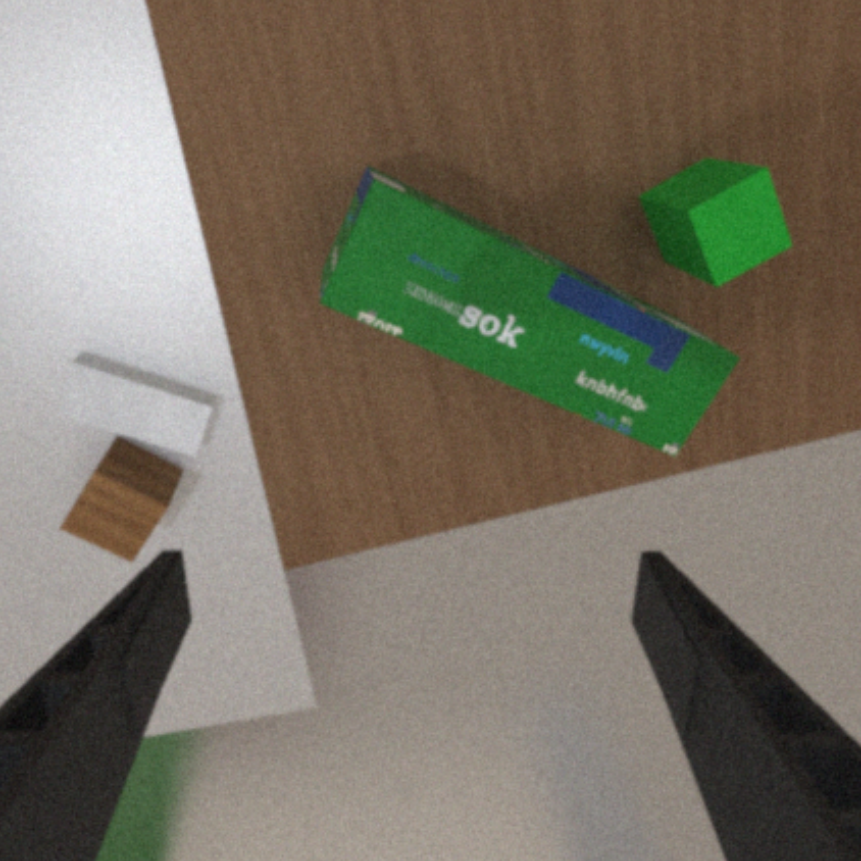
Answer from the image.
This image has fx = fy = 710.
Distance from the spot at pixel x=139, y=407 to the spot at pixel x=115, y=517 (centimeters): 6.5
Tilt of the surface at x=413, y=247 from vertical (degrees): 90
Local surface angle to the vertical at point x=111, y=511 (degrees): 90
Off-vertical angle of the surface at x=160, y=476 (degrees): 0
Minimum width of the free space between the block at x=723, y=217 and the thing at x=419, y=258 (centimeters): 2.6
